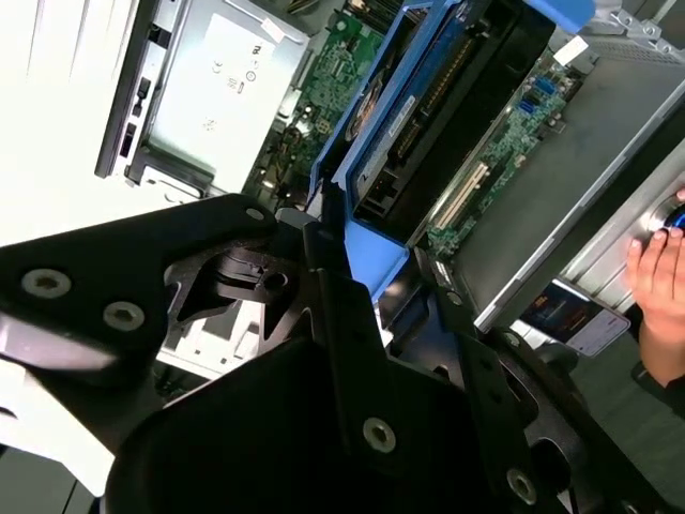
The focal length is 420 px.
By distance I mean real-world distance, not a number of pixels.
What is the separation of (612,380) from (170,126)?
1.71m

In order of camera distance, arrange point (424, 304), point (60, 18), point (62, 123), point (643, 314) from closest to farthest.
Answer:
point (424, 304), point (60, 18), point (62, 123), point (643, 314)

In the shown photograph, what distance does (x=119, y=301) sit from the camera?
6.8cm

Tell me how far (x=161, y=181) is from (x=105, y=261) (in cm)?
26.2

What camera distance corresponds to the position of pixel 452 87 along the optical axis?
0.412ft

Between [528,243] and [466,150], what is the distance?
0.26 meters

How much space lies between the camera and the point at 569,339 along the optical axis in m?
0.59

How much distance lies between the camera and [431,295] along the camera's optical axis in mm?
124

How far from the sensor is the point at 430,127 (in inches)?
5.15

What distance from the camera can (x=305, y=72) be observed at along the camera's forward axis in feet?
1.39

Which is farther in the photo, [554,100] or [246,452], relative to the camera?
[554,100]

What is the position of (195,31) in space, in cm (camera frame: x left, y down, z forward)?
(9.5, -14.6, 27.5)

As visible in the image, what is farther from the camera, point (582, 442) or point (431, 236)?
point (431, 236)

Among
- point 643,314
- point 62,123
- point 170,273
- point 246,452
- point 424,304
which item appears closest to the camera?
point 246,452

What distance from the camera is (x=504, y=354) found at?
0.12 metres

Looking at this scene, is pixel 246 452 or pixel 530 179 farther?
pixel 530 179

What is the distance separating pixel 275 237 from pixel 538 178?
380 mm

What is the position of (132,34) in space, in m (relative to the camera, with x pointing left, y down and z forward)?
(0.132, -0.139, 0.265)

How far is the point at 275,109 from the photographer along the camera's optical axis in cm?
30.0

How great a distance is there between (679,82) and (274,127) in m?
0.34

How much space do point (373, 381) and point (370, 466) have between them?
16 millimetres

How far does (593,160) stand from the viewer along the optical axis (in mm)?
350

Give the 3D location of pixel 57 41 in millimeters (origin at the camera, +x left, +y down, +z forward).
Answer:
(284, -214, 420)
